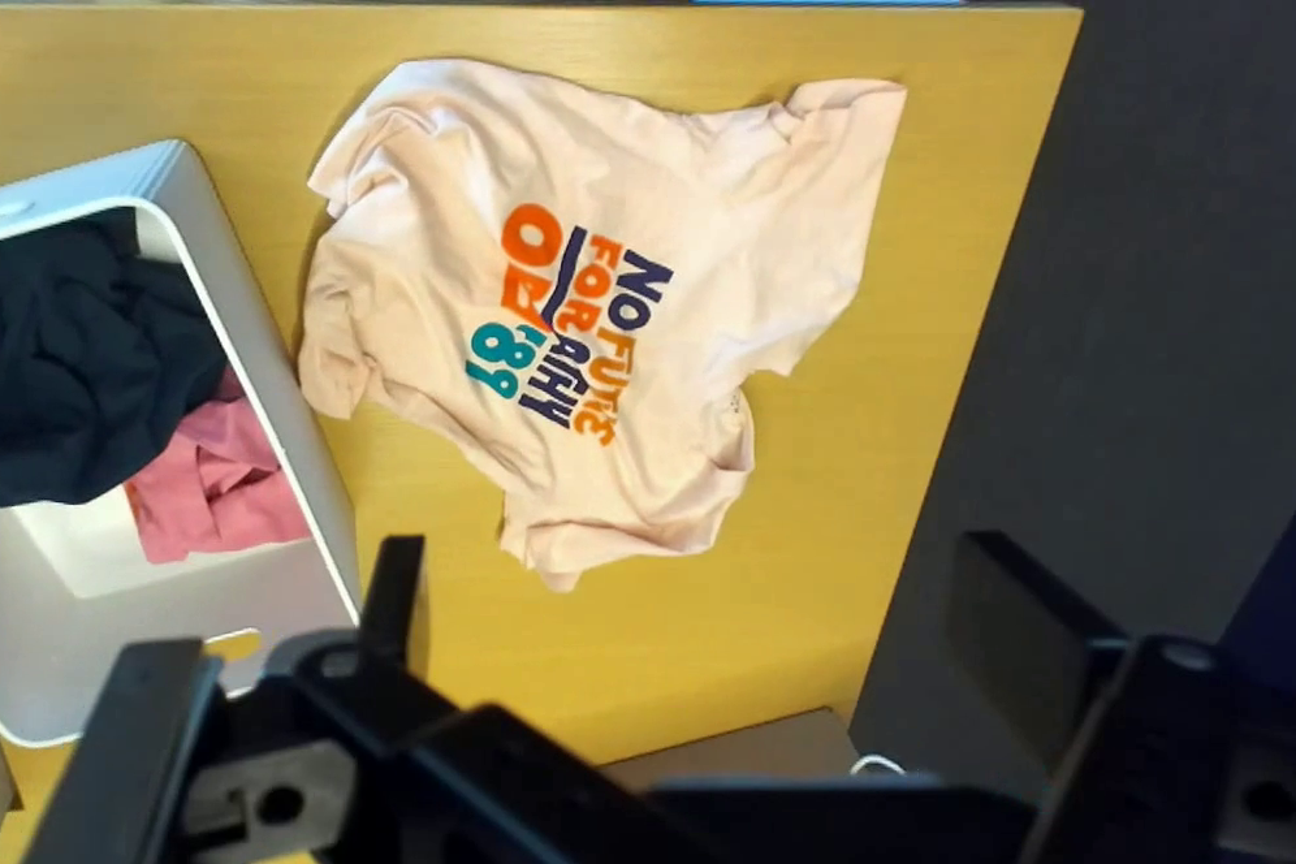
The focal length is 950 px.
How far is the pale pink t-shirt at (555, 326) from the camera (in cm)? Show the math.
Real span ≈ 41.1 cm
Edge pixels: (304, 314), (814, 339)
Apparent span = √((814 - 304)² + (339 - 314)²) = 511 px
Depth = focal length · real span / apparent span = 950 · 41.1 / 511 = 76.4 cm
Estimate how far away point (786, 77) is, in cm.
68.5
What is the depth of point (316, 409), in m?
0.778
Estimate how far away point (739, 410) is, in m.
0.821
